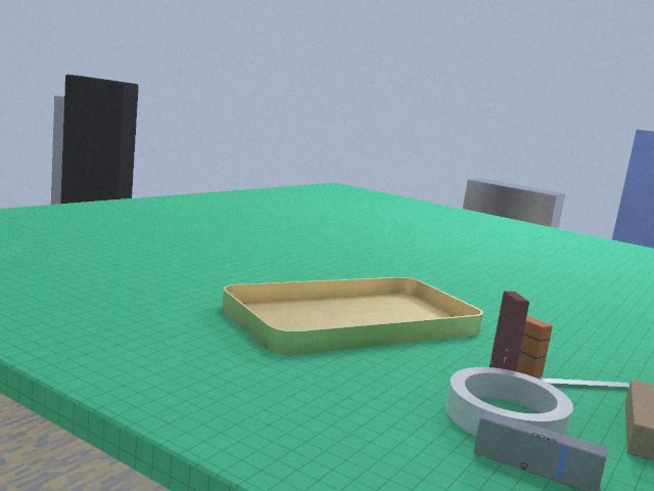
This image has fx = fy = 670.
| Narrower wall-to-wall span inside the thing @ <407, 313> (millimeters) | 145 |
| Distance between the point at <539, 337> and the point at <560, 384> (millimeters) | 49 |
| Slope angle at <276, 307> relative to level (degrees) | 0 |
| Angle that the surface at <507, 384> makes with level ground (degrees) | 90 |
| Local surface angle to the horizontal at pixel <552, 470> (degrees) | 90 |
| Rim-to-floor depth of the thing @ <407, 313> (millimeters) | 21 |
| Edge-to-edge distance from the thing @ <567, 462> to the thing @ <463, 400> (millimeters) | 11 |
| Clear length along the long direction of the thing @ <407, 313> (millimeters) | 269 |
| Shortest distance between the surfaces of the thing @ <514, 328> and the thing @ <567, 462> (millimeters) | 113 |
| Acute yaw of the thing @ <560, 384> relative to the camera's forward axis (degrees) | 79 |
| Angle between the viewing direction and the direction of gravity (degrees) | 77 |
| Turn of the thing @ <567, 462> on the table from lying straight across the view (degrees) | 26 |
